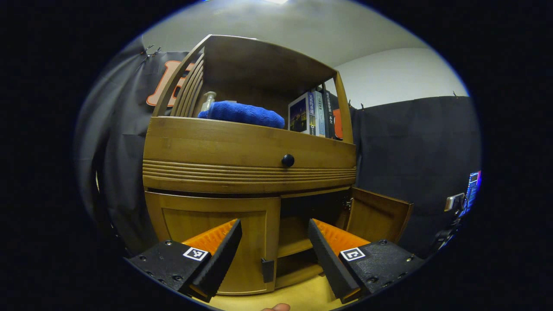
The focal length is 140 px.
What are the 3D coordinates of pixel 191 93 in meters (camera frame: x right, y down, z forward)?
(-0.330, -0.281, 0.408)

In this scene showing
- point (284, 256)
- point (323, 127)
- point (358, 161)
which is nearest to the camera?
point (284, 256)

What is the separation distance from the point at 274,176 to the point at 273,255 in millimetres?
244

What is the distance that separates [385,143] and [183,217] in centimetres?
125.4

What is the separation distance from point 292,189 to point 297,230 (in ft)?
1.057

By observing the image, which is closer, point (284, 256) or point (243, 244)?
point (243, 244)

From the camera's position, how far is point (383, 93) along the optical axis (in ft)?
3.385

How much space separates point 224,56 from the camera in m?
0.383

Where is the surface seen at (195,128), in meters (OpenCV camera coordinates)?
(-0.136, -0.054, 0.201)

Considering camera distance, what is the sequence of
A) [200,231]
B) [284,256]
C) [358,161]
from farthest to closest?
[358,161] → [284,256] → [200,231]

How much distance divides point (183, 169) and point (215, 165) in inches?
2.24

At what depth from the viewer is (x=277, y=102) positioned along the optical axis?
0.675 meters

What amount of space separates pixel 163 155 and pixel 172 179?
4.8 centimetres

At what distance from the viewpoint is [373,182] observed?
89.9 cm

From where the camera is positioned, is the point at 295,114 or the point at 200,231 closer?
the point at 200,231

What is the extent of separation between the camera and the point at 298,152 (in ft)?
0.939

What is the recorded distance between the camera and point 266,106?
2.135 ft

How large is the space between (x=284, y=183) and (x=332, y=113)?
398mm

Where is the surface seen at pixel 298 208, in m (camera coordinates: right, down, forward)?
(0.110, 0.290, 0.634)

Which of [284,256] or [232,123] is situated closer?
[232,123]

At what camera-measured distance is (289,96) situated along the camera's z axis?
2.311 feet

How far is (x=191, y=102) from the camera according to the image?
465mm

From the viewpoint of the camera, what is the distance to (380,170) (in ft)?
2.814
